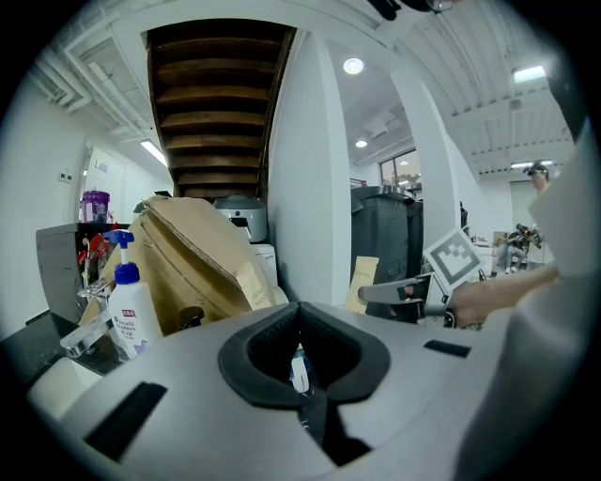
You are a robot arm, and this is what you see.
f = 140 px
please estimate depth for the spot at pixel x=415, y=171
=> 387.3 centimetres
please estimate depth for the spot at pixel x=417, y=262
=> 94.1 centimetres
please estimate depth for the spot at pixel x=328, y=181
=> 57.2 centimetres
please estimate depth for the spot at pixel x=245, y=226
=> 114.6 centimetres
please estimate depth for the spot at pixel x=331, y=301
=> 57.6 centimetres
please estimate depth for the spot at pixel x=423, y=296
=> 16.4 centimetres
